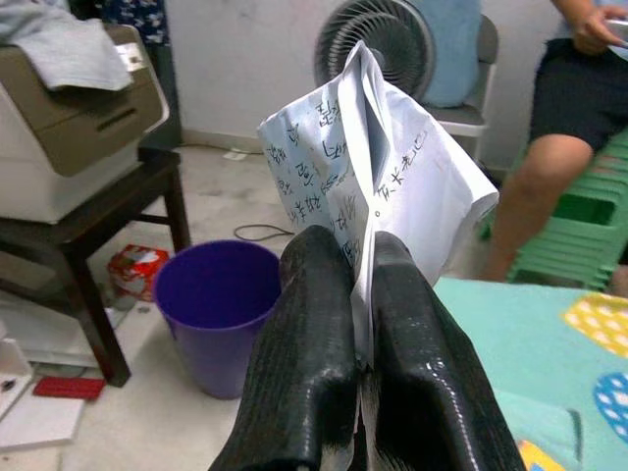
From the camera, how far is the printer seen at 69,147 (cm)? 63.0 cm
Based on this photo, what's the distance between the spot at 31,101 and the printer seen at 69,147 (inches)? 3.1 in
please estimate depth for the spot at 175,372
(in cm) 95.1 cm
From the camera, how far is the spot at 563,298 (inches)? 25.0 in
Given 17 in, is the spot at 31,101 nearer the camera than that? no
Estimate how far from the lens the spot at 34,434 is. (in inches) 32.0 in
